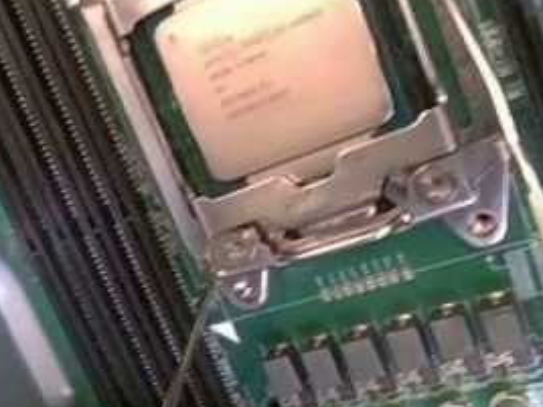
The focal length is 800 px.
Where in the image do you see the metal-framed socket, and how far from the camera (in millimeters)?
[355, 193], 177 millimeters

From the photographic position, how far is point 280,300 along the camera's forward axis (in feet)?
0.647

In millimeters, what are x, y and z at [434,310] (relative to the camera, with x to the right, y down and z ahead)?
(36, 24, 186)

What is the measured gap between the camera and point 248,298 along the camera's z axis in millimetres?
200

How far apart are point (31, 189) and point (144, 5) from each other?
0.196 feet

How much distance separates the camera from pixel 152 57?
18.2cm

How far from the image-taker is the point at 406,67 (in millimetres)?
168

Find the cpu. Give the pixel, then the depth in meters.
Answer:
(274,59), 0.172 meters

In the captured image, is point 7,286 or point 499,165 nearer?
point 499,165

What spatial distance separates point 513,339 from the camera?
17.9cm

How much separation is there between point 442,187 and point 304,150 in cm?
2.9

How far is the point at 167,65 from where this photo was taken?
17.9cm

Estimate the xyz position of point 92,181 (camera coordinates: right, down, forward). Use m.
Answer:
(-0.046, -0.006, 0.200)

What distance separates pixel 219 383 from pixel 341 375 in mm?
33

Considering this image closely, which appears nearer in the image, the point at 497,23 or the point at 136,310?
the point at 497,23

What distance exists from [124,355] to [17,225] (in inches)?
1.80

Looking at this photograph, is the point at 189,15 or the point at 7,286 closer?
the point at 189,15

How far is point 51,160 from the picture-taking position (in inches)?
7.96

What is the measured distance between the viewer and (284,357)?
0.642 feet
